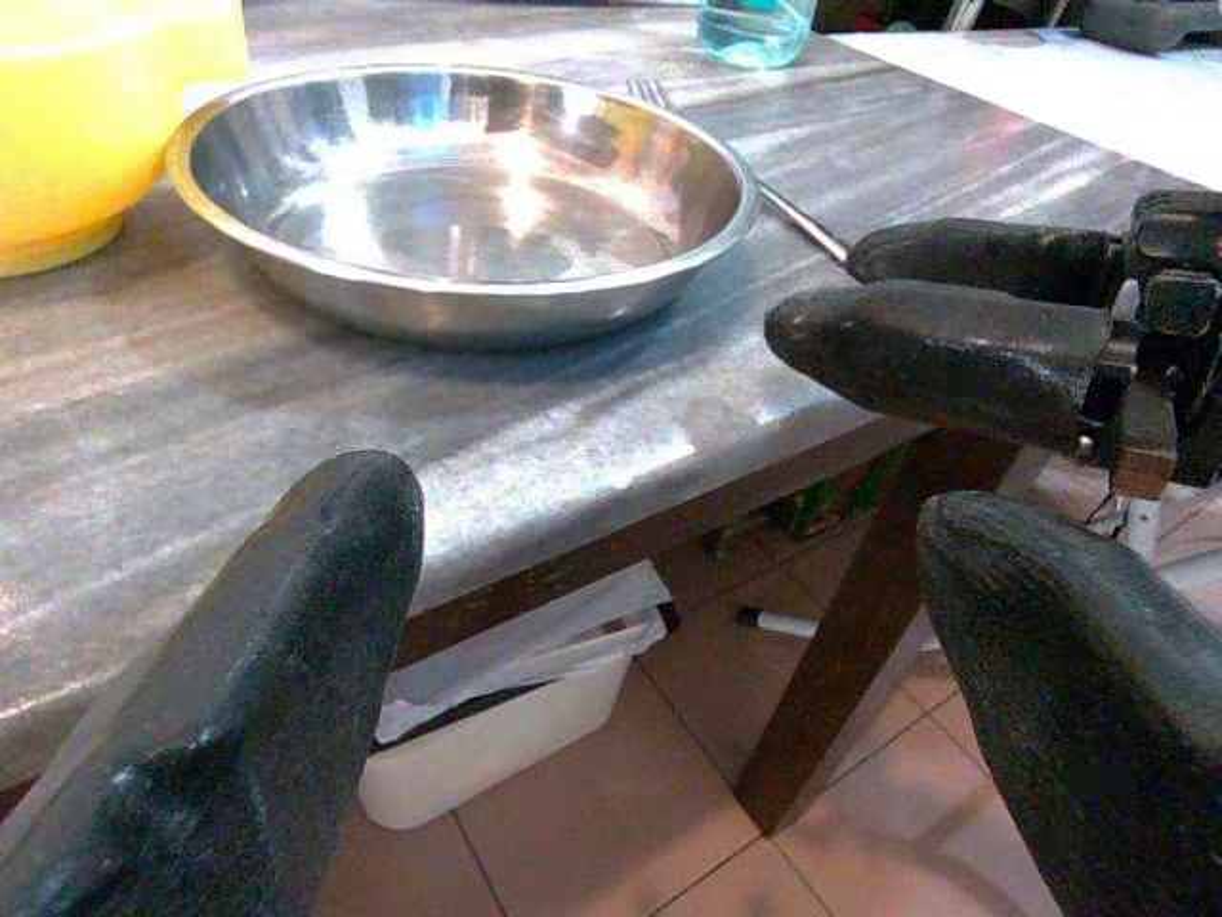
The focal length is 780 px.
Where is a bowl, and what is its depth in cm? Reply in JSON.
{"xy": [459, 193], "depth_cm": 26.3}
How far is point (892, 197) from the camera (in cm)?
32.4
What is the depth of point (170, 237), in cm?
22.9
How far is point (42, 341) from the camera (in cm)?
19.1
